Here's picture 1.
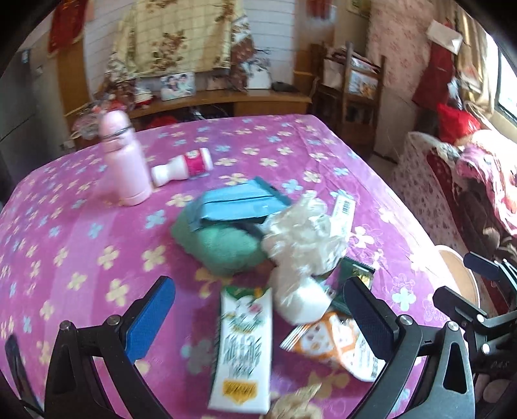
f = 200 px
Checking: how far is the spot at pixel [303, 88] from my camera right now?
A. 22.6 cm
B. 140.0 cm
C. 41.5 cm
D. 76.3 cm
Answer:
B. 140.0 cm
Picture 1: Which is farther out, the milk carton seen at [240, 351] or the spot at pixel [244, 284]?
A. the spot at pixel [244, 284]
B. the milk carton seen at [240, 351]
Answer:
A. the spot at pixel [244, 284]
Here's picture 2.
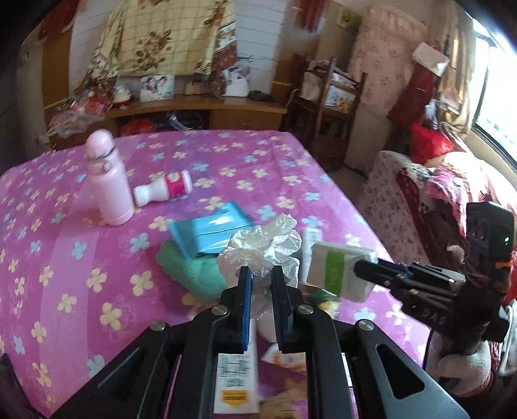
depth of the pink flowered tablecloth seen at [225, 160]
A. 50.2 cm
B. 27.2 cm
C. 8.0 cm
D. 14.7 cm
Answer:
A. 50.2 cm
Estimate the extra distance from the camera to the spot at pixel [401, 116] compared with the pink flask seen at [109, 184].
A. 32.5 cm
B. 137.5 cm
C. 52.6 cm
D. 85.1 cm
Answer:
D. 85.1 cm
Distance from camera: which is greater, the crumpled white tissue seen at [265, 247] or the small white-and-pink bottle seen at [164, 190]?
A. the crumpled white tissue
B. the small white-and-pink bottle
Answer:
B. the small white-and-pink bottle
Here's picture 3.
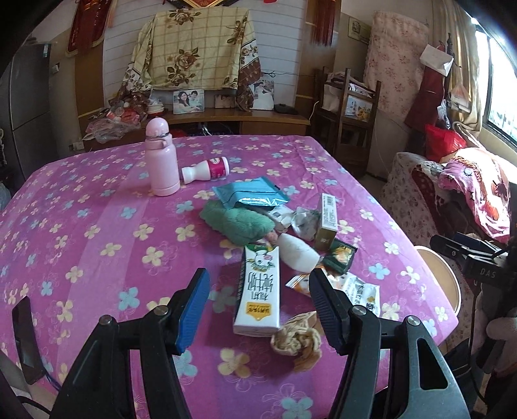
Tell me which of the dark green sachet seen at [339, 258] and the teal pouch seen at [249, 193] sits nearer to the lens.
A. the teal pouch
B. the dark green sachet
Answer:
B. the dark green sachet
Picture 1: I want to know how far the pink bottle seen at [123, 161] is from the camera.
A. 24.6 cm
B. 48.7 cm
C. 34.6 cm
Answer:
A. 24.6 cm
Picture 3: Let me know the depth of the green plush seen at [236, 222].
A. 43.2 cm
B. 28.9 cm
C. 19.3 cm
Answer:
B. 28.9 cm
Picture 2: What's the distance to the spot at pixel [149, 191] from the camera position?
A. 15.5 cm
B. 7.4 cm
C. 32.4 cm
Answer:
C. 32.4 cm
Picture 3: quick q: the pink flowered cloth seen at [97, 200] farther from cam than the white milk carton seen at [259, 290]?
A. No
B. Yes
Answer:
B. Yes
